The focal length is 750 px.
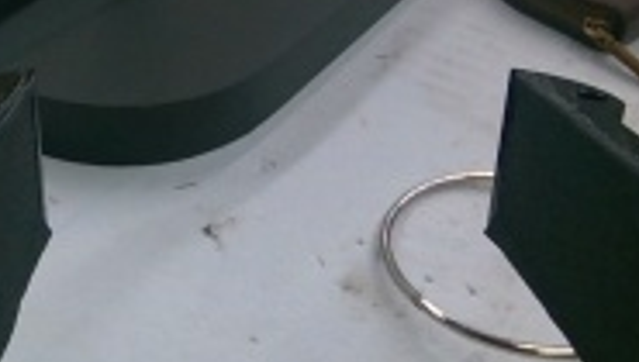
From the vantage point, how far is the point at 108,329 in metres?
0.227

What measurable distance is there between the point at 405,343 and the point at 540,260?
0.143m

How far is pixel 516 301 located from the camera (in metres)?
0.260

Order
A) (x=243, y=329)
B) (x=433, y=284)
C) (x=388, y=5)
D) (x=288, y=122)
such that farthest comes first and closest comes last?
(x=388, y=5), (x=288, y=122), (x=433, y=284), (x=243, y=329)

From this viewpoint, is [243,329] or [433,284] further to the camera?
[433,284]

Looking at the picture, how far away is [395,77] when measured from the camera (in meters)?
0.334

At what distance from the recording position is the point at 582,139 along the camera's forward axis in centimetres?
9.5

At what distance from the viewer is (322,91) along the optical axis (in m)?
0.321

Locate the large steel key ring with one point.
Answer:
[464, 260]

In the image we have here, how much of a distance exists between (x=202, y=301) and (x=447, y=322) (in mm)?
77

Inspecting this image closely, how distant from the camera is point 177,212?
0.263 meters

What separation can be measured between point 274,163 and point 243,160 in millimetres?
12

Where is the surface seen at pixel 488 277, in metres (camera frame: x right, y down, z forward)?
(0.055, 0.031, 0.265)

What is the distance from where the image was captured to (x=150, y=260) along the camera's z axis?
0.813ft

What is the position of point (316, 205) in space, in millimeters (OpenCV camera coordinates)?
(-2, 8, 276)

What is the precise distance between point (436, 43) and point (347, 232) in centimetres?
12.8

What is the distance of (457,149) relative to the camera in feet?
1.007

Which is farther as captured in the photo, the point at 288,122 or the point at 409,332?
the point at 288,122
